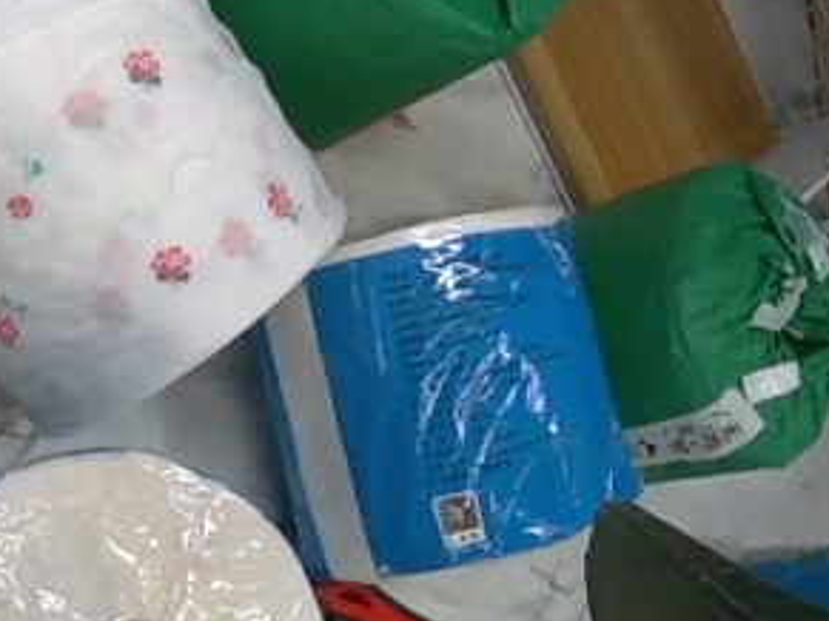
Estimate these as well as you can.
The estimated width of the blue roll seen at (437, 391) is 10 centimeters.
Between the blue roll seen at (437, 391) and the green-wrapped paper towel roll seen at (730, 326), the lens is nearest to the blue roll.
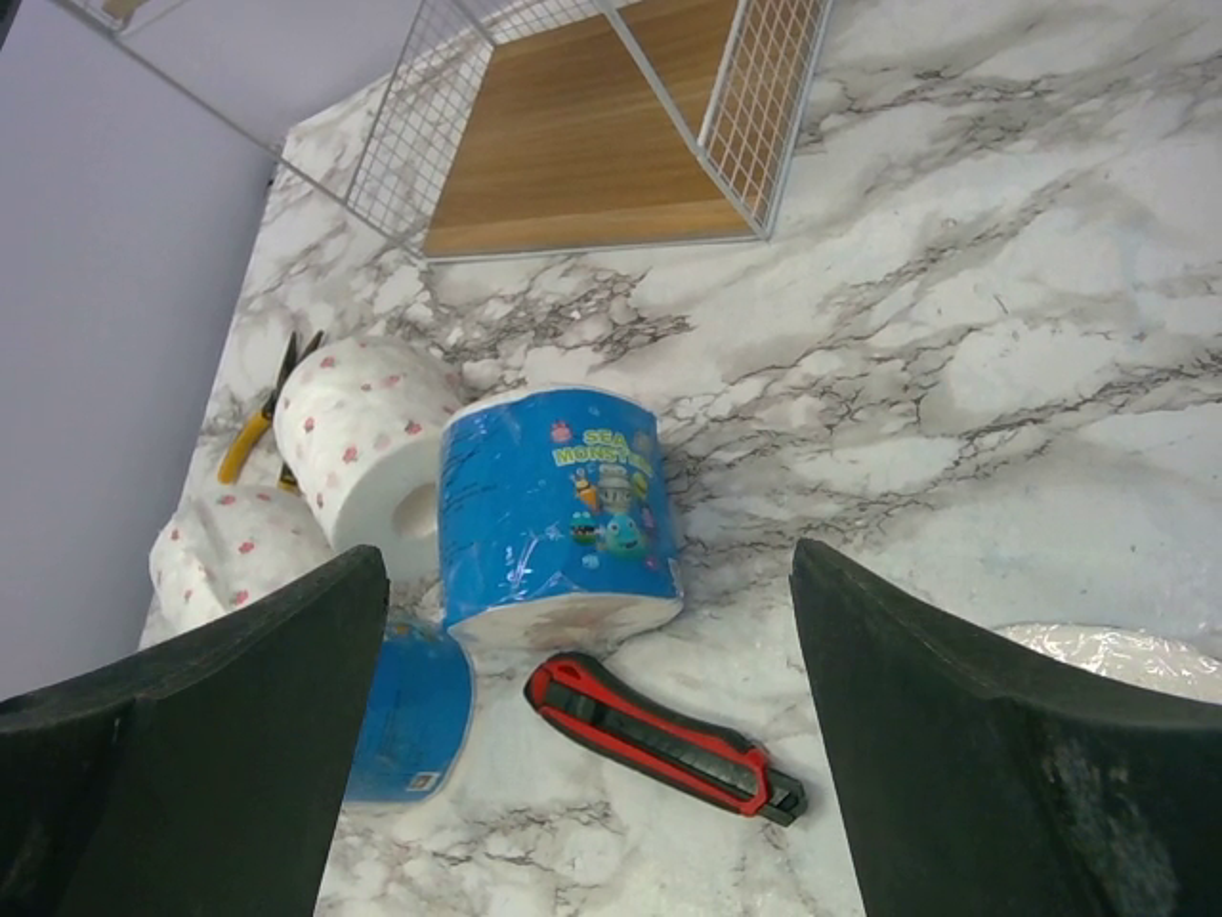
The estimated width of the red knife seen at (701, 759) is 3 centimeters.
